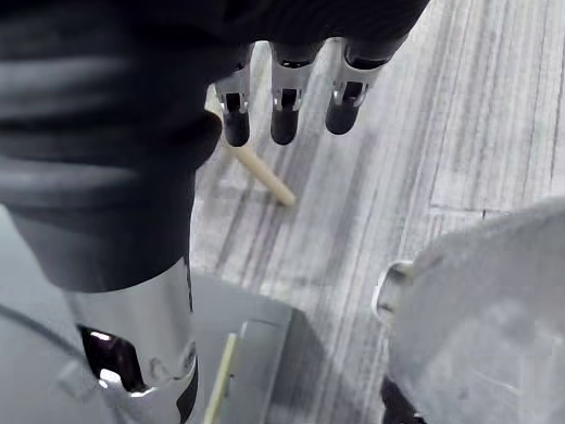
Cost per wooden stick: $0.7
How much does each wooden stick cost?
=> $0.7
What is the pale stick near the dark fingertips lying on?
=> A grey streaked surface
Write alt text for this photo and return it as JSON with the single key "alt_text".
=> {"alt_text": "Close view of a black and silver robot hand above a grey streaked surface, with a pale stick beneath its fingers and a whitish rounded object at the right."}
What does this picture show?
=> A robot hand with dark fingertips reaches over a grey streaked surface that has a pale stick on it, with a flat grey object at the lower left and a whitish rounded object at the right.
From the camera, how far is the point at (263, 172) (centimetres)? Tell me briefly.
=> 52.2 centimeters or so.
